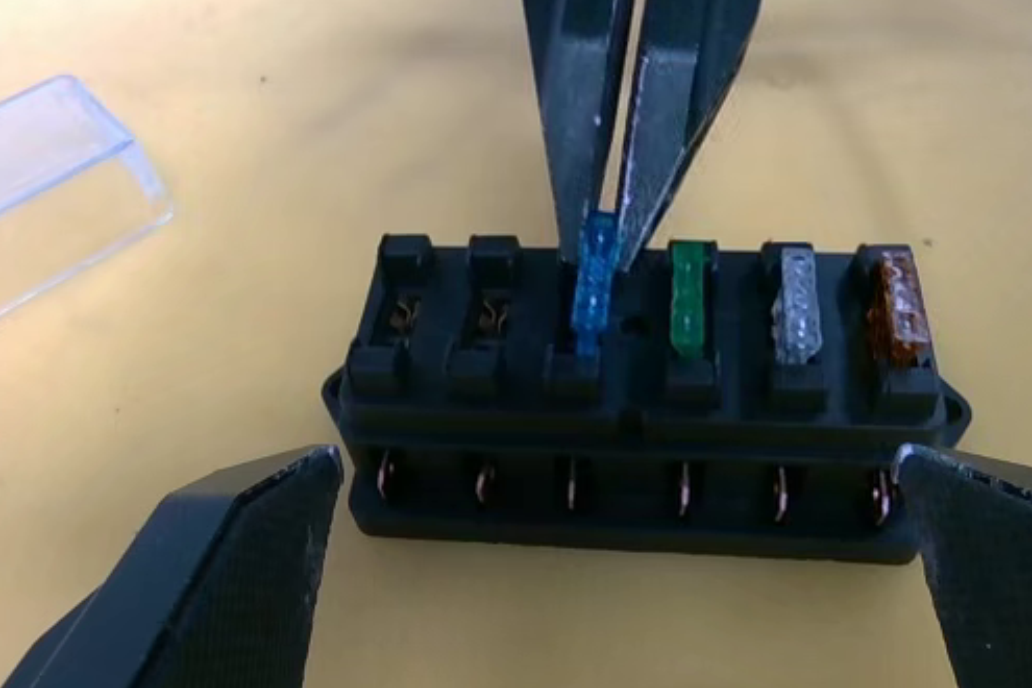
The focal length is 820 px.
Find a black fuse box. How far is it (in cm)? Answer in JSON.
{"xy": [482, 430], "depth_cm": 12.2}
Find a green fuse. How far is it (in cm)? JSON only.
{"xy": [691, 257], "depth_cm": 12.3}
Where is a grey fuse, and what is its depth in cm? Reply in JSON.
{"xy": [797, 326], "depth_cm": 11.5}
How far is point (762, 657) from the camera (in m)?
0.123
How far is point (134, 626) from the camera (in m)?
0.061
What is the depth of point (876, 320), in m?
0.120
